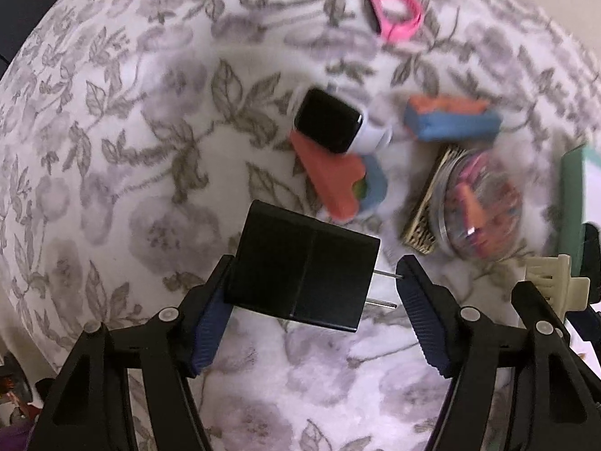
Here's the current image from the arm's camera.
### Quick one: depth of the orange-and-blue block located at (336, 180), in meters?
0.161 meters, roughly.

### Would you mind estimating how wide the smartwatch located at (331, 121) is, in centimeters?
roughly 3.3 centimeters

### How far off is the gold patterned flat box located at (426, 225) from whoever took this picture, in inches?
Approximately 6.4 inches.

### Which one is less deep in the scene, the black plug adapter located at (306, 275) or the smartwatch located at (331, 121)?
That's the black plug adapter.

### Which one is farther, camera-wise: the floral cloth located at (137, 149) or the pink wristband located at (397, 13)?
The pink wristband sits farther back.

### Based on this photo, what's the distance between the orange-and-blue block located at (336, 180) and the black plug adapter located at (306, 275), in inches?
The distance is about 3.0 inches.

